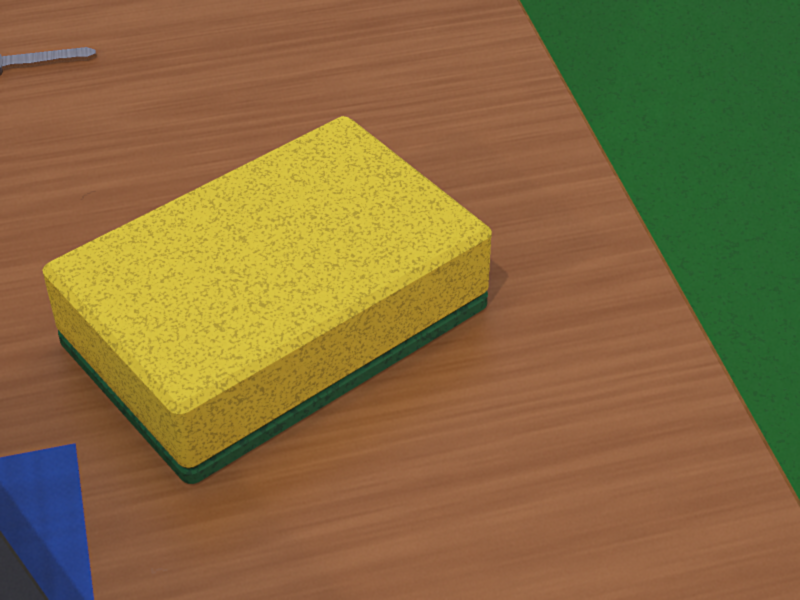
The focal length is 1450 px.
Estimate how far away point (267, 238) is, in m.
0.398
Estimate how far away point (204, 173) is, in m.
0.466
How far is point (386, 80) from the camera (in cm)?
50.0
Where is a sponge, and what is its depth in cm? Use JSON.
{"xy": [268, 293], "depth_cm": 38.3}
